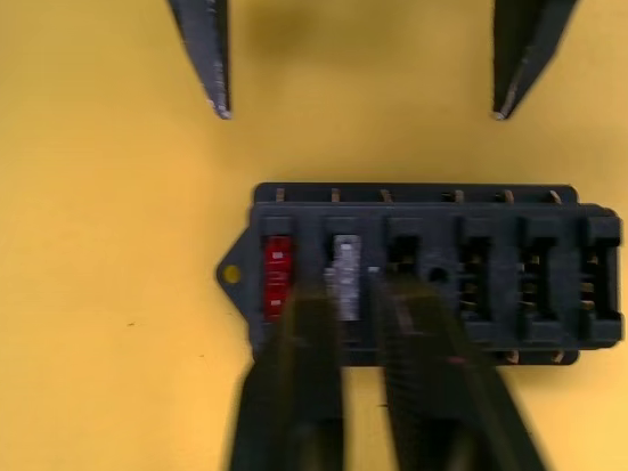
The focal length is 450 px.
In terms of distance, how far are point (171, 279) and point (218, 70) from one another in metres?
0.062

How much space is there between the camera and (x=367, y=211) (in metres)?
0.118

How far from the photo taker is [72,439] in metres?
0.129

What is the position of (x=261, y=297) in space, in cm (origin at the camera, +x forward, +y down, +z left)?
(11.8, 1.6, 1.4)

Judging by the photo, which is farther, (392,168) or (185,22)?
(392,168)

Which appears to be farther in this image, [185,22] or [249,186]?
[249,186]

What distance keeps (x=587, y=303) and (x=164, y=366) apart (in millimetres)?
120

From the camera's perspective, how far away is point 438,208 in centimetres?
12.0

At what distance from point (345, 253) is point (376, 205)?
1.6 centimetres

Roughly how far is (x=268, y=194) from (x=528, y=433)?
93 mm

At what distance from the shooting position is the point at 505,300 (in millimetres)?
116

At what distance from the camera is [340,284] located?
0.115 meters

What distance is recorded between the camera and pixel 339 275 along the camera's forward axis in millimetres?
115

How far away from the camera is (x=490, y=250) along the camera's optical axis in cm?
11.7

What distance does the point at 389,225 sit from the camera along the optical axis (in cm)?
11.7

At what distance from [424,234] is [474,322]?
26 millimetres

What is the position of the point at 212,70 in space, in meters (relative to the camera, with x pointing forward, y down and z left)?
(0.112, -0.041, 0.025)

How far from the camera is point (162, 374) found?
13.2 centimetres

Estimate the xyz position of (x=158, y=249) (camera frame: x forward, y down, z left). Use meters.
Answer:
(0.135, 0.004, 0.047)

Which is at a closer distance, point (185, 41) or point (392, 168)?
point (185, 41)

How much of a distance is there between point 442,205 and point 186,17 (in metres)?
0.079
